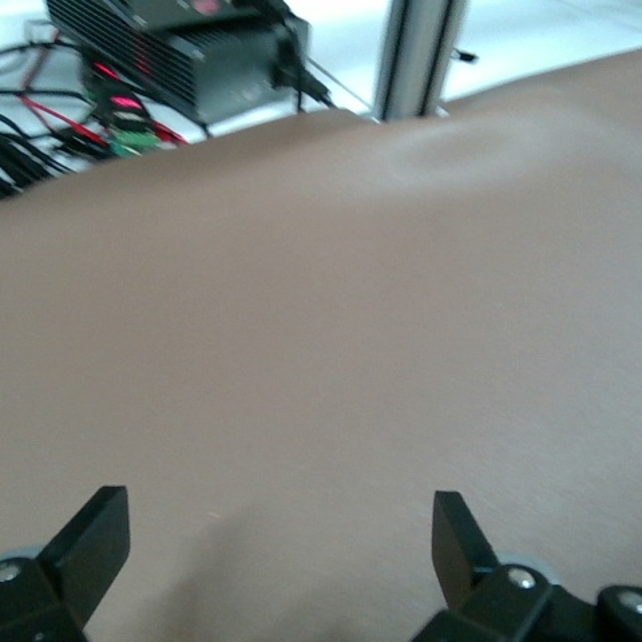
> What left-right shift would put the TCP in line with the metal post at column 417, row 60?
right: 8.3 cm
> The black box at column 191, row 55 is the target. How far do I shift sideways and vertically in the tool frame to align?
left: 7.9 cm and up: 23.9 cm
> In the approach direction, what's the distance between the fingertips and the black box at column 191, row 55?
22.9 cm
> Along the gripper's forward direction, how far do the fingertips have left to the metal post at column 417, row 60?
22.0 cm
